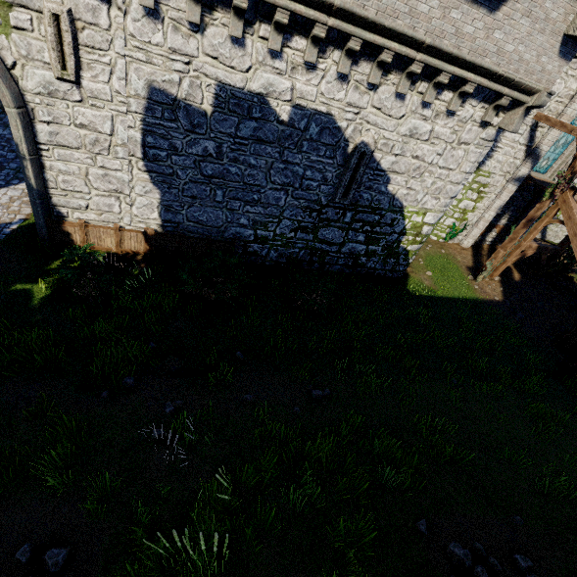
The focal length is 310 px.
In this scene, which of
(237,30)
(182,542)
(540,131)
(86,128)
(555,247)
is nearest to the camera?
(182,542)

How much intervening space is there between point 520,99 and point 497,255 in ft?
28.6

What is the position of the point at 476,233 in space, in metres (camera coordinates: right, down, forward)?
(11.64, -3.45, 19.34)

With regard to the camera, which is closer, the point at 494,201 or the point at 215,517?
the point at 215,517

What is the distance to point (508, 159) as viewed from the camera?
1662 centimetres

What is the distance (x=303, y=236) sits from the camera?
41.0 feet

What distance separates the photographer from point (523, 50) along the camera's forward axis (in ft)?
28.7

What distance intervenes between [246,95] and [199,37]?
1.67m

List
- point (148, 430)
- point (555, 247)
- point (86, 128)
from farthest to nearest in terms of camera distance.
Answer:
point (555, 247)
point (86, 128)
point (148, 430)

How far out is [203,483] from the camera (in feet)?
19.6

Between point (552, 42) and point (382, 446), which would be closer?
point (382, 446)

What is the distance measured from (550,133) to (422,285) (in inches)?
395

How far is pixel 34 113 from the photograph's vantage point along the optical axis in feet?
26.1

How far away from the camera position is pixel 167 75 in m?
7.97

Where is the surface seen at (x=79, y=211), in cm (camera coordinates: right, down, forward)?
(-671, -251, 999)

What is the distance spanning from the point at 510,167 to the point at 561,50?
9040mm

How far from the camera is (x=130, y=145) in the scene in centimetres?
896

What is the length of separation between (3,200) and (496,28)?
55.0 ft

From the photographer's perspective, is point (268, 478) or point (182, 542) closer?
point (182, 542)

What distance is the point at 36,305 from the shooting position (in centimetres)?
880

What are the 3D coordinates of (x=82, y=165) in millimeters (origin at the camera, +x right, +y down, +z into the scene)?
(-6018, -3631, 9050)

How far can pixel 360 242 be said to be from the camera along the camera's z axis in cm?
1332

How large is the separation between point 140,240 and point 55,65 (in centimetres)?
519
